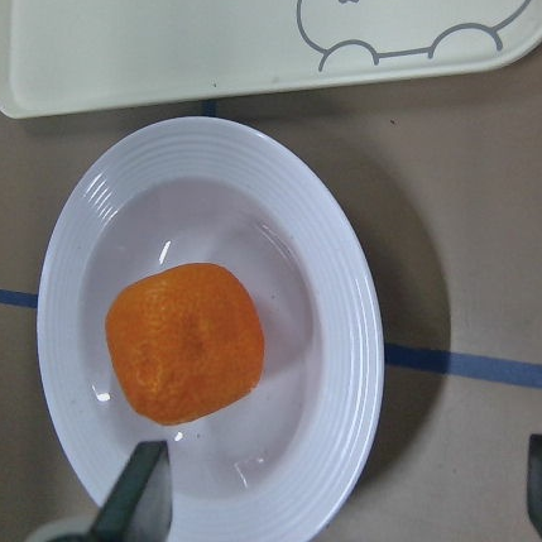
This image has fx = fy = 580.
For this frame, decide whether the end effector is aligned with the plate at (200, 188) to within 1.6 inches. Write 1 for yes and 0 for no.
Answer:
0
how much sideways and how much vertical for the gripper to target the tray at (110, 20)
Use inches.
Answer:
left: 5.2 inches, up: 6.9 inches
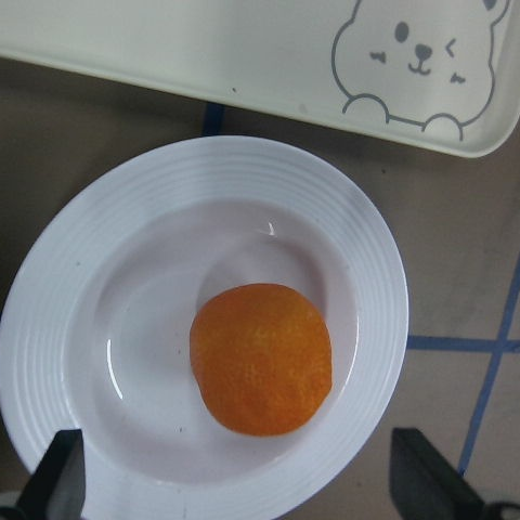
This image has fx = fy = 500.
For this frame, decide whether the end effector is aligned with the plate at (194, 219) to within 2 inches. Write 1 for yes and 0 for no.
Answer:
0
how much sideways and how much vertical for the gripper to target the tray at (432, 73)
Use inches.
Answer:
right: 5.3 inches, up: 6.2 inches
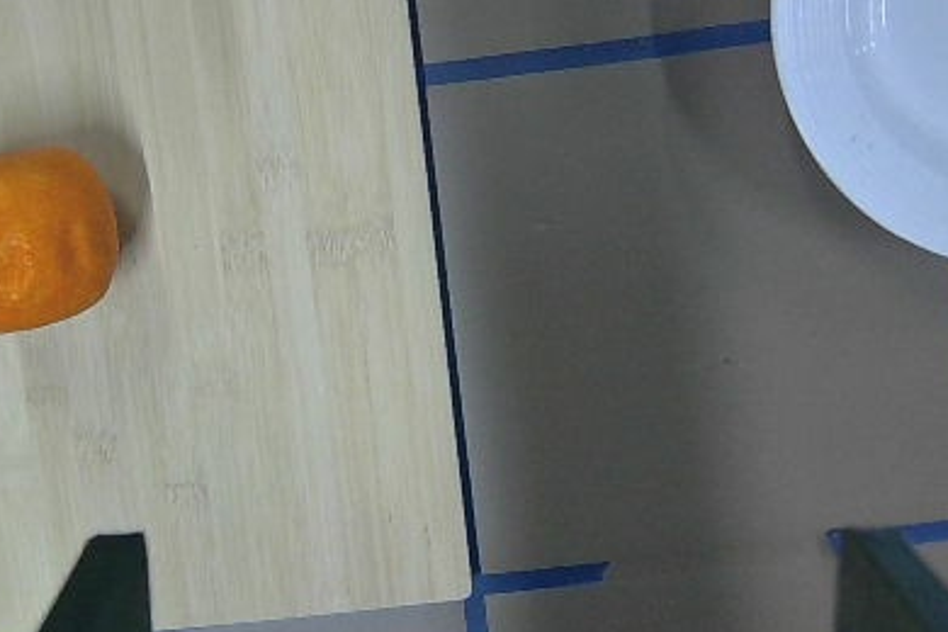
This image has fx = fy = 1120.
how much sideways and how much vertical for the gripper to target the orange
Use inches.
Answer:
left: 6.2 inches, up: 0.1 inches
